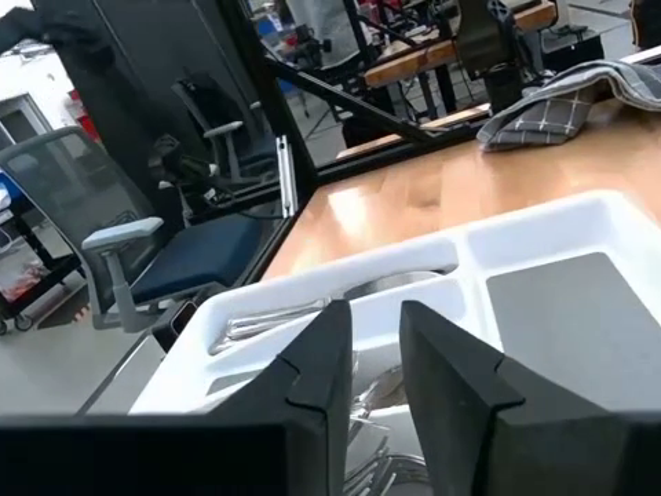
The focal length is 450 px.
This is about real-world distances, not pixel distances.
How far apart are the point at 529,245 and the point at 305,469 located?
0.378 meters

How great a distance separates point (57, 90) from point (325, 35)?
13.530 feet

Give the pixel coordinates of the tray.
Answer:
[557,295]

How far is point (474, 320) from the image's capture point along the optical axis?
0.297m

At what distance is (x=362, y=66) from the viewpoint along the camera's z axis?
2046 millimetres

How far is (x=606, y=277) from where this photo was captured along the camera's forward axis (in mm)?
333

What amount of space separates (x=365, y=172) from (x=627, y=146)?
384mm

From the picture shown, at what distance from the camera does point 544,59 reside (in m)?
2.161

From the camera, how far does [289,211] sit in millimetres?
729

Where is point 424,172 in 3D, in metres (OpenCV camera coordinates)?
(0.139, -0.111, 0.665)

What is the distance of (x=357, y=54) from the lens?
208.4cm

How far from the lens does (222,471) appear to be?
0.036 m

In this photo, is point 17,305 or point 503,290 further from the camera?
point 17,305

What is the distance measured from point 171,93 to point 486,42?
219.7 centimetres

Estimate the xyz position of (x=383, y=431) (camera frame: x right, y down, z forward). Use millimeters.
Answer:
(30, 104, 254)

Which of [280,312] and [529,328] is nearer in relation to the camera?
[529,328]

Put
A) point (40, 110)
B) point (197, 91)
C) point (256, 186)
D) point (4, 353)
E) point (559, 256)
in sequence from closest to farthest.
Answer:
point (559, 256)
point (256, 186)
point (197, 91)
point (4, 353)
point (40, 110)

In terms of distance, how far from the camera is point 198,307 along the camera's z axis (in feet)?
1.478
